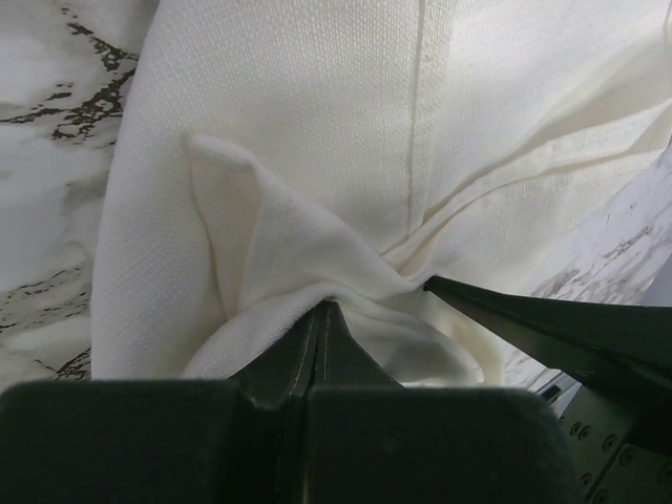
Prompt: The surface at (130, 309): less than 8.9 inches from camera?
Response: yes

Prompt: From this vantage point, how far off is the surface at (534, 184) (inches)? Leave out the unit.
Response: 7.3

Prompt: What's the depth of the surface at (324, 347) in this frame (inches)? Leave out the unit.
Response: 3.9

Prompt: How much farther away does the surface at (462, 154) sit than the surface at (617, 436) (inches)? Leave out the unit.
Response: 1.1

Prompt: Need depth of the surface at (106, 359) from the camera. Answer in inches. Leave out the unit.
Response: 4.5

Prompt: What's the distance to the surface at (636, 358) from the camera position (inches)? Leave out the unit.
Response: 4.4

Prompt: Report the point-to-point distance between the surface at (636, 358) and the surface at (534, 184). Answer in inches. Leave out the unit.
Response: 3.8

